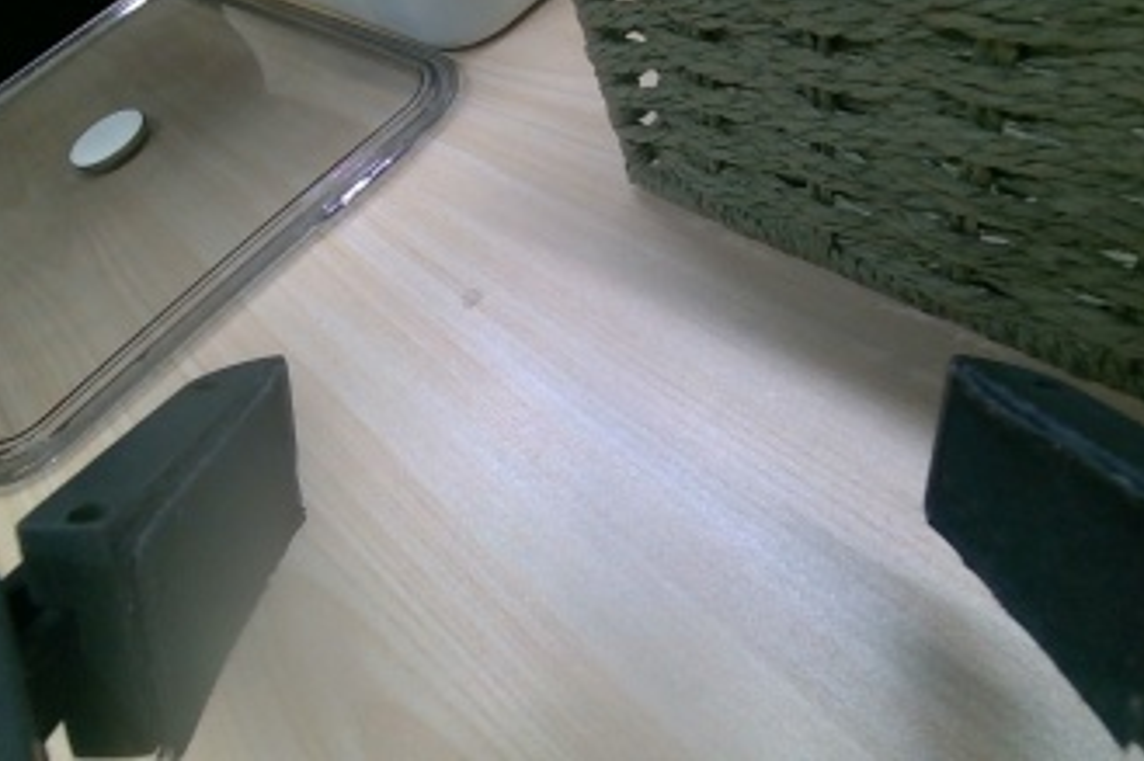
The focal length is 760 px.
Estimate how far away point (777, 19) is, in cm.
12.7
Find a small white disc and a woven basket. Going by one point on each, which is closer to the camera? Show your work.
Small white disc: at (109, 144), depth ≈ 32.1 cm
Woven basket: at (961, 109), depth ≈ 11.5 cm
Compare the depths: 11.5 < 32.1
Answer: woven basket
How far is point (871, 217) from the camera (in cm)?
14.4
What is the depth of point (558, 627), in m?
0.139
